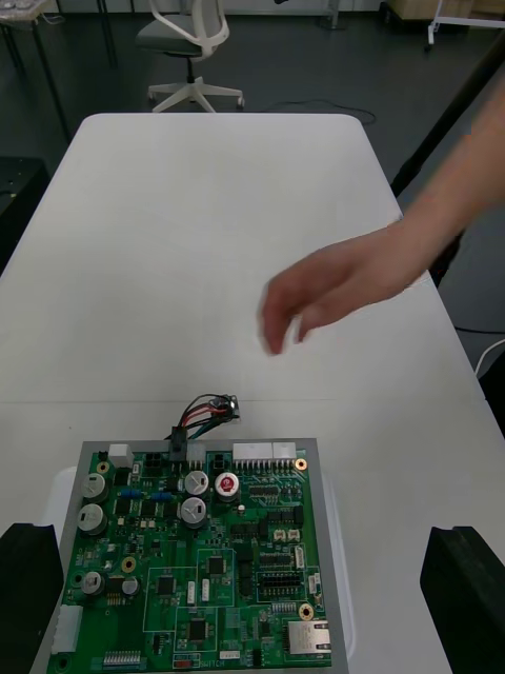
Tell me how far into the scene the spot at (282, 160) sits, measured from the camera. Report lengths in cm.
~94.0 centimeters
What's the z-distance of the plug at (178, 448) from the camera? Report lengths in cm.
~32.8 centimeters
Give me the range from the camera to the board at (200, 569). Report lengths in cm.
~28.3 centimeters
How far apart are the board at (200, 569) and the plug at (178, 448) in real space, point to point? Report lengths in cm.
~8.8 centimeters
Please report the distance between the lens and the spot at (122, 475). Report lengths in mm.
~322 millimeters
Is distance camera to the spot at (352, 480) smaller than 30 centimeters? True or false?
false
